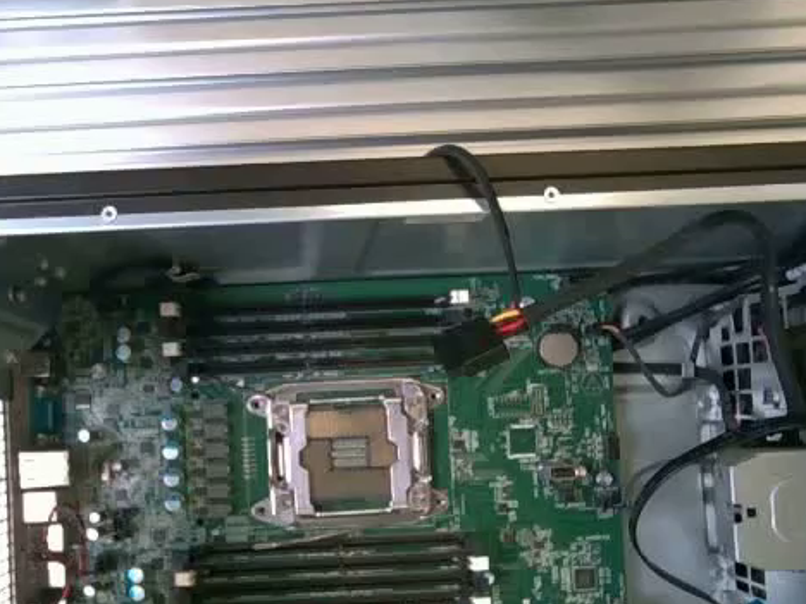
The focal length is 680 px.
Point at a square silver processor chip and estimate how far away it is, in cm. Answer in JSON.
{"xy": [350, 463], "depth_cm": 35.5}
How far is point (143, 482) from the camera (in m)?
0.356
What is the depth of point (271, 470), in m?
0.352
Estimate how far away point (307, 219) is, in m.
0.211
